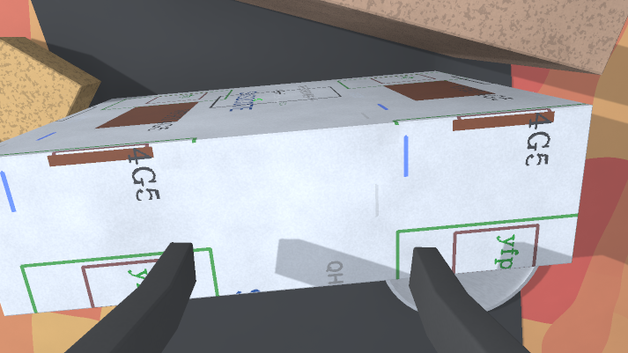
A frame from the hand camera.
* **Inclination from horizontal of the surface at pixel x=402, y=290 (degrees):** 27
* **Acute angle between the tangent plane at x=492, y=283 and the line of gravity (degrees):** 69
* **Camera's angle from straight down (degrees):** 19
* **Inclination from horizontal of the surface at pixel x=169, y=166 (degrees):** 0
